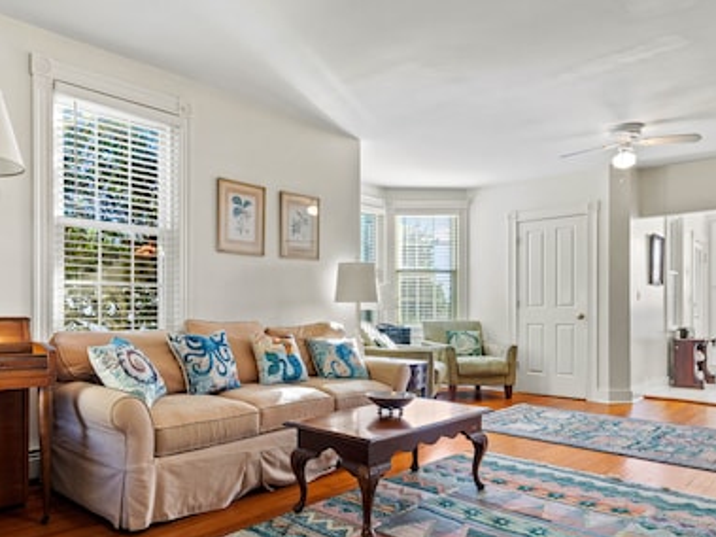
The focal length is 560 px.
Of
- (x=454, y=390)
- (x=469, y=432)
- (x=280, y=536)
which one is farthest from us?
(x=454, y=390)

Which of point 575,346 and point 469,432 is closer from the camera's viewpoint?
point 469,432

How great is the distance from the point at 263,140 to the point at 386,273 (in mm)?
3124

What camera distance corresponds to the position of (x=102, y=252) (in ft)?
11.2

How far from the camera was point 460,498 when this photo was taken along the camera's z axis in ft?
9.59

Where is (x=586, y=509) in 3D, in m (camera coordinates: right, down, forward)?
(1.14, 1.22, 2.87)

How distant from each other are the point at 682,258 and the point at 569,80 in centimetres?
538

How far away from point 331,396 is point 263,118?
2308mm

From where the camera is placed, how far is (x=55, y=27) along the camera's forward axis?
313 cm

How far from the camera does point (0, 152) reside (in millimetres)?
2384

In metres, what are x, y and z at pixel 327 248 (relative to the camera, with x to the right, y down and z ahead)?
(-0.29, -0.17, 5.03)

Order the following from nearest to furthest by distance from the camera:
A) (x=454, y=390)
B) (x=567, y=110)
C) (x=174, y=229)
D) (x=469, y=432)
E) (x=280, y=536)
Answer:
1. (x=280, y=536)
2. (x=469, y=432)
3. (x=174, y=229)
4. (x=567, y=110)
5. (x=454, y=390)

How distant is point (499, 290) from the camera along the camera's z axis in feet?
23.8

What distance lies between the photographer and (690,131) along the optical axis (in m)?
5.33

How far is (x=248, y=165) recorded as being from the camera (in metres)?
4.34

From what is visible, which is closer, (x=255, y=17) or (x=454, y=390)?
(x=255, y=17)

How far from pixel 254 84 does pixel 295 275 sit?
5.07 feet

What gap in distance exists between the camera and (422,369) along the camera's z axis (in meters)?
4.61

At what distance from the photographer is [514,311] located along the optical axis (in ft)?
23.3

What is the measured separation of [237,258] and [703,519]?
10.5 ft

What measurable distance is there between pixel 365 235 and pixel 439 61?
358 cm

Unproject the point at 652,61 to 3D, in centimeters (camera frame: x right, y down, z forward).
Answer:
(182, -128, 383)

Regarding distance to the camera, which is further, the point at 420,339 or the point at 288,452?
the point at 420,339
